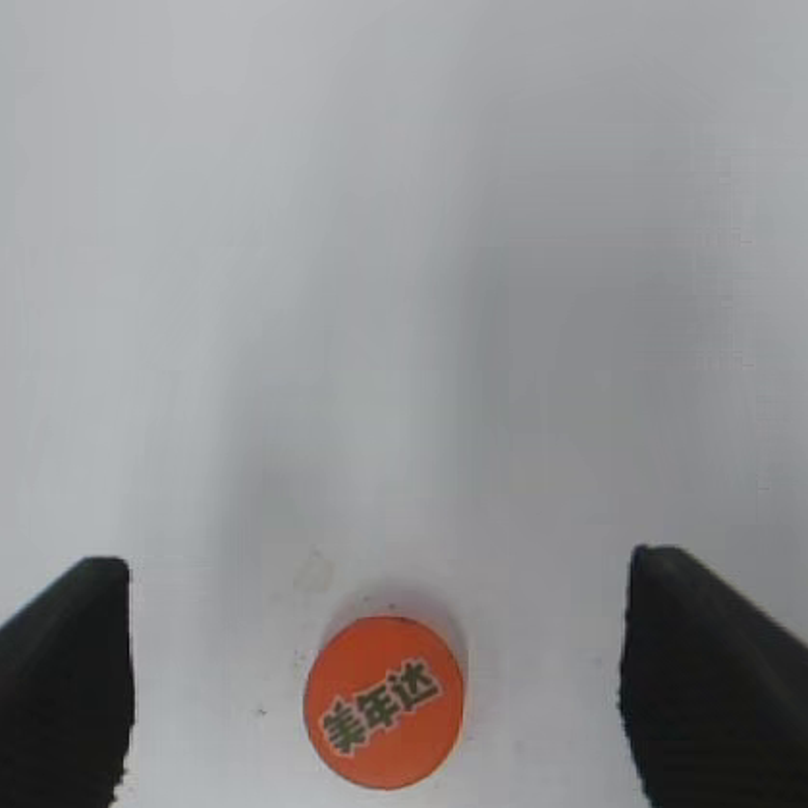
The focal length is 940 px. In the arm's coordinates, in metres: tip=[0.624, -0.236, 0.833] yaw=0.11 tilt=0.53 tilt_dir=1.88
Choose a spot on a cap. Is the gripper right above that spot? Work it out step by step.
Cap: pixel (382, 700)
Going straight down, the gripper lands at: (407, 590)
Error right in the image: about -0.004 m
Error up in the image: about -0.017 m
Image right, in the arm's axes = (cos(yaw), sin(yaw)) = (cos(0.11), sin(0.11)) = (0.994, 0.110)
Image up, in the arm's axes = (-sin(yaw), cos(yaw)) = (-0.110, 0.994)
Move = error right * image right + error up * image up = -0.004 * (0.994, 0.110) + (-0.017) * (-0.110, 0.994) = (-0.002, -0.017) m
New position = tip + move = (0.624, -0.236) + (-0.002, -0.017) = (0.622, -0.253) m
Distance to move = sqrt((-0.002)^2 + (-0.017)^2) = 0.017 m
Lined up (within 0.02 m)? 0.017 < 0.02, so yes
